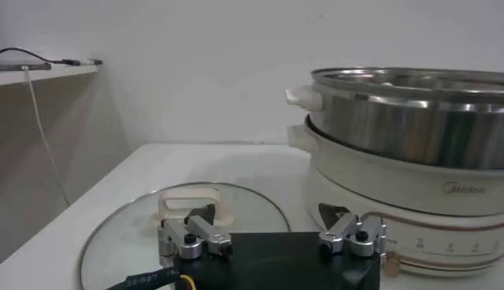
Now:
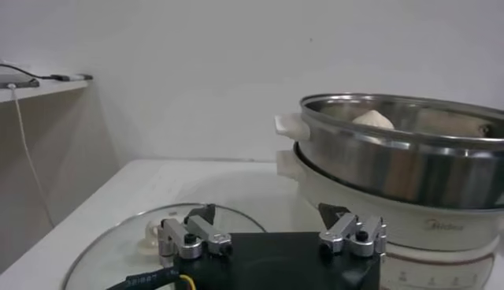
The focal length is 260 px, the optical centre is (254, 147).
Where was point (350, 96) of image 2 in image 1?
[362, 70]
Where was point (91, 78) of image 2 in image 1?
[101, 63]
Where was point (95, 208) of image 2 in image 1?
[109, 187]
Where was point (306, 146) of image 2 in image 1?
[318, 117]
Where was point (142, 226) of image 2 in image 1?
[155, 202]
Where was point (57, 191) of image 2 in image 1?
[72, 176]
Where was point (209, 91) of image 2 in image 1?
[218, 73]
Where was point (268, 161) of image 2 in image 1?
[279, 144]
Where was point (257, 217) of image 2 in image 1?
[269, 195]
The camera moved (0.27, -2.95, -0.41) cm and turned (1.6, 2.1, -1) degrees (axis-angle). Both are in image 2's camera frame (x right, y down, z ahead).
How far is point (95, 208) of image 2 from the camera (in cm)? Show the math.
In image 1: (109, 187)
Lens distortion: small
Corrected for the turn = (109, 187) rotated by (-1.6, -2.1, 1) degrees = (95, 193)
Parallax in y = 193 − 208 = -15 px
Pixels from centre = 193 − 147 = 46 px
Depth = (focal length × move down − pixels from centre × move ahead) / parallax = (260 × (-2.95) − 46 × (-0.41)) / (-15) = (-767 − (-18.86)) / (-15) = -748.14 / (-15) = 49.9 cm
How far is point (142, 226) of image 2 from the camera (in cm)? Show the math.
In image 1: (155, 202)
Lens distortion: small
Corrected for the turn = (155, 202) rotated by (-1.6, -2.1, 1) degrees = (142, 209)
Parallax in y = 209 − 226 = -17 px
Pixels from centre = 209 − 147 = 62 px
Depth = (focal length × move down − pixels from centre × move ahead) / parallax = (260 × (-2.95) − 62 × (-0.41)) / (-17) = (-767 − (-25.42)) / (-17) = -741.58 / (-17) = 43.6 cm
